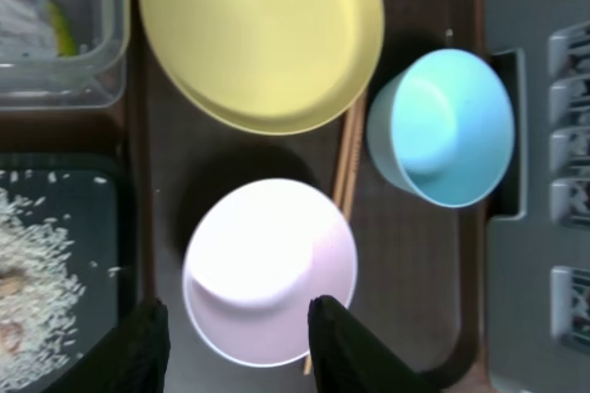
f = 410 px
The side-to-side move that centers the gripper on the yellow plate at (264, 13) is 0.9 in to the right.
The approach depth from the fingertips to the yellow plate at (264, 13) is about 10.2 in.
